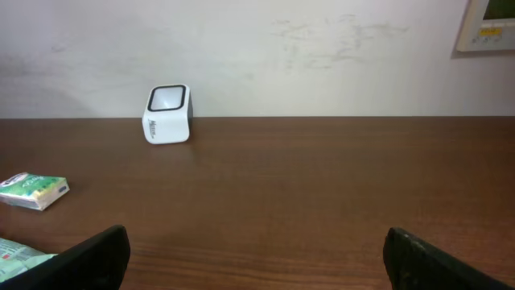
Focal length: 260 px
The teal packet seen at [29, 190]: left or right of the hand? Relative to the end effector, the teal packet seen at [29, 190] falls on the left.
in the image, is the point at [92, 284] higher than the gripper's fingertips No.
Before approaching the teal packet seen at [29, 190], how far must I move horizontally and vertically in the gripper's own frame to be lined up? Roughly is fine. To center the teal packet seen at [29, 190] on the tool axis, the gripper moves 32 cm left and 14 cm down.
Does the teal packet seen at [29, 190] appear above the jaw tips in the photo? Yes.
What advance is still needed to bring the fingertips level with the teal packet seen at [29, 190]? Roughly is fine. The along-axis distance from the fingertips to the teal packet seen at [29, 190] works out to 23 cm.
